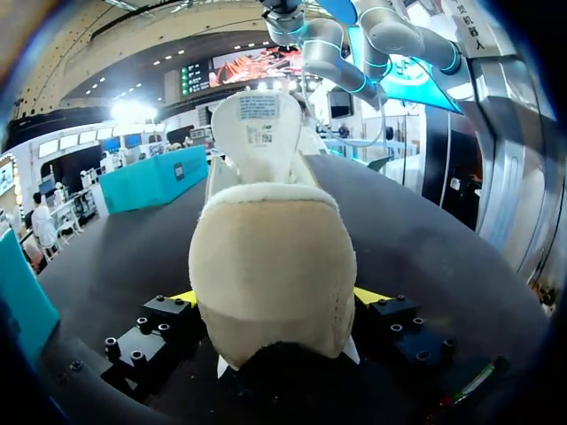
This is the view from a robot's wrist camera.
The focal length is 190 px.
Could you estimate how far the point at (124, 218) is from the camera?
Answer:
Maybe 39.1 centimetres.
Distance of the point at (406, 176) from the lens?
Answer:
161.4 centimetres from the camera.
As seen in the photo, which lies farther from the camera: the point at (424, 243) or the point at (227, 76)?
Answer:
The point at (227, 76), I'd say.
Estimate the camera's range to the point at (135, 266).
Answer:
It's roughly 20.3 centimetres from the lens.
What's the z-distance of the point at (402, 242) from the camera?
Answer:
The camera is 21.1 centimetres from the point at (402, 242).
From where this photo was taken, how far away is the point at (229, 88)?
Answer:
Roughly 517.3 centimetres.
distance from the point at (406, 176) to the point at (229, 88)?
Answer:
About 619.1 centimetres apart.
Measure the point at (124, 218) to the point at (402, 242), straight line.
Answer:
63.1 centimetres or so.
